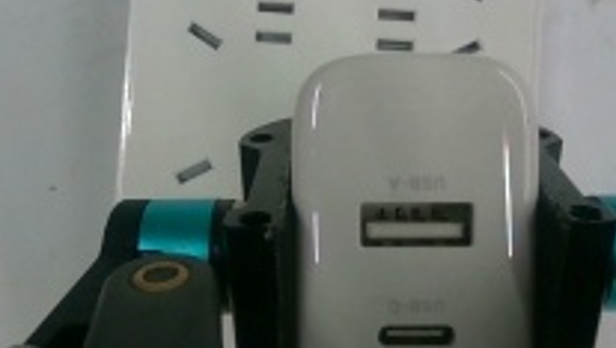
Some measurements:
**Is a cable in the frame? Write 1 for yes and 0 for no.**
0

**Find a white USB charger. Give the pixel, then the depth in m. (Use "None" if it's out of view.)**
column 415, row 260, 0.090 meters

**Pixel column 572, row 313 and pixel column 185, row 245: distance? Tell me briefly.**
roughly 0.053 meters

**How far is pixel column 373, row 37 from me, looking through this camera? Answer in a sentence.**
The camera is 0.134 meters from pixel column 373, row 37.

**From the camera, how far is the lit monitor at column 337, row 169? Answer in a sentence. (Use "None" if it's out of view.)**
None

